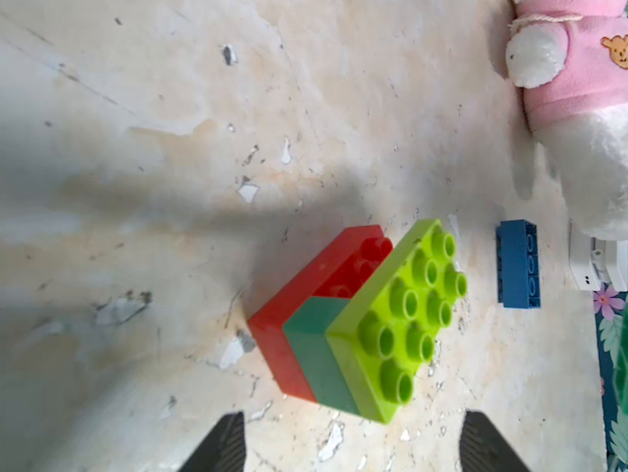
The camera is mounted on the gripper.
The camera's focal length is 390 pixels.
Suppose a calibration error shifted a marker from the blue brick at column 516, row 235 to the lime-green brick at column 384, row 332. In which direction is the shift, left or right?
(1) right (2) left
=> (2) left
Suppose the robot spins its wrist half a turn around the camera's viewing axis. Would the lime-green brick at column 384, row 332 then appear left or right of the blue brick at column 516, row 235?
(1) right (2) left
=> (1) right
If someone wrongly assumed the blue brick at column 516, row 235 and the lime-green brick at column 384, row 332 were equally far from the camera, would they underestimate or overestimate how big the blue brick at column 516, row 235 is compared with the lime-green brick at column 384, row 332?
(1) underestimate (2) overestimate
=> (1) underestimate
In a re-render with exponential distance fog, which would show stronger contrast, the lime-green brick at column 384, row 332 or the blue brick at column 516, row 235?
(1) the lime-green brick (2) the blue brick
=> (1) the lime-green brick
